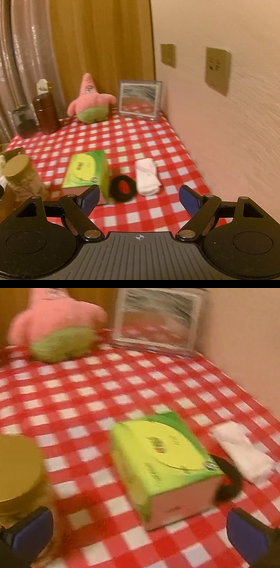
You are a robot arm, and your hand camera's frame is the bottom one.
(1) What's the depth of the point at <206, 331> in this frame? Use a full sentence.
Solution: From where the picture was taken, the point at <206, 331> is about 75.1 cm away.
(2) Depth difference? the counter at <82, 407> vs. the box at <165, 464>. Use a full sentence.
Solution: The counter at <82, 407> sits deeper in the scene than the box at <165, 464>, by 21.2 cm.
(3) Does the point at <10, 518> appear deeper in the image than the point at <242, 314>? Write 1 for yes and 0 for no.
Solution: 0
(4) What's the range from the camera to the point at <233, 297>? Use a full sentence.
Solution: Measured from the camera, the point at <233, 297> is 62.6 cm away.
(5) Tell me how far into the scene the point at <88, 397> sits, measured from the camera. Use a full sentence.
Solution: Judging by eye, the point at <88, 397> is 59.2 cm from the camera.
